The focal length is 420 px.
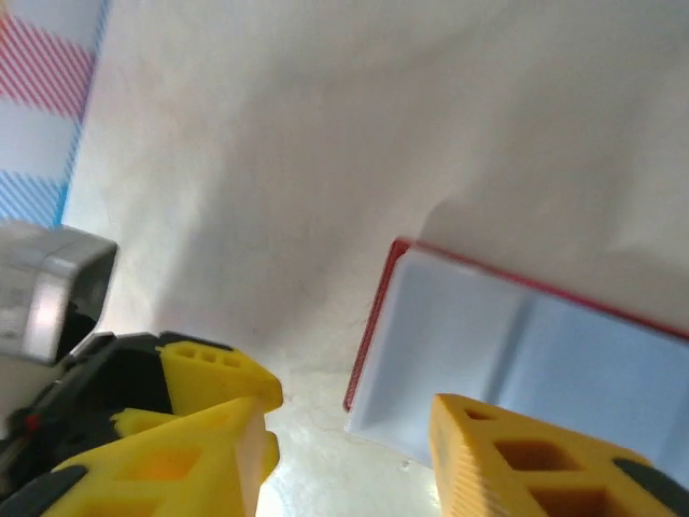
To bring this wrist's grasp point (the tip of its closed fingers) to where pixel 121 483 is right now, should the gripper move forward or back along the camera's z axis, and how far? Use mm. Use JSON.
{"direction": "back", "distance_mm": 33}

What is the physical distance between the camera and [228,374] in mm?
208

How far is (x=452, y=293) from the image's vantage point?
0.713 feet

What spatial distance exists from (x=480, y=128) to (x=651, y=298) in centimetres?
10.8

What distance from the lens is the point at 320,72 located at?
282 millimetres

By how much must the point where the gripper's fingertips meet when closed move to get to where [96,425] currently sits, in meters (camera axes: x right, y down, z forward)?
(-0.092, 0.027, 0.063)

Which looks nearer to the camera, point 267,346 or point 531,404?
point 531,404

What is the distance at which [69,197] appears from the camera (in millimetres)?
516

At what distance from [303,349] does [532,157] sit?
17.4 cm

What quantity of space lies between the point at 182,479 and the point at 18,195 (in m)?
0.62

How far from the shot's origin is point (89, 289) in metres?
0.17

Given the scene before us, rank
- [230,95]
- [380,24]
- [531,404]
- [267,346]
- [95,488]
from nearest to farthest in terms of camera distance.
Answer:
[95,488] → [531,404] → [380,24] → [267,346] → [230,95]

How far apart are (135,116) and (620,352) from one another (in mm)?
454

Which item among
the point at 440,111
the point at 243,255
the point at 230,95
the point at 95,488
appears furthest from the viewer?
the point at 230,95

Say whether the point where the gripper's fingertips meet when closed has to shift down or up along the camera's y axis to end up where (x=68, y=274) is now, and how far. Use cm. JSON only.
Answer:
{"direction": "up", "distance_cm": 3.0}

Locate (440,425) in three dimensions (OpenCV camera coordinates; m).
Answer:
(0.021, 0.034, 0.086)

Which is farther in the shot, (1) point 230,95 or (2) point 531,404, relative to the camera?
(1) point 230,95

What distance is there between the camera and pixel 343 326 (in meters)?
0.26

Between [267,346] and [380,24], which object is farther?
[267,346]

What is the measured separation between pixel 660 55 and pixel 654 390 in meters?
0.13

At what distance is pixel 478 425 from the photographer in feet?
0.24

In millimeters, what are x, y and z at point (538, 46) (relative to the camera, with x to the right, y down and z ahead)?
(95, -102, 200)

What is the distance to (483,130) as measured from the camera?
0.21 meters

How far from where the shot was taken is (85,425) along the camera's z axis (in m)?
0.16

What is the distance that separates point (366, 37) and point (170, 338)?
21.2 cm

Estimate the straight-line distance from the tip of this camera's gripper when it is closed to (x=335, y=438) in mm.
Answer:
178

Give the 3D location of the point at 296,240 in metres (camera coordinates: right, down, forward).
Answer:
(-0.029, -0.013, 0.285)
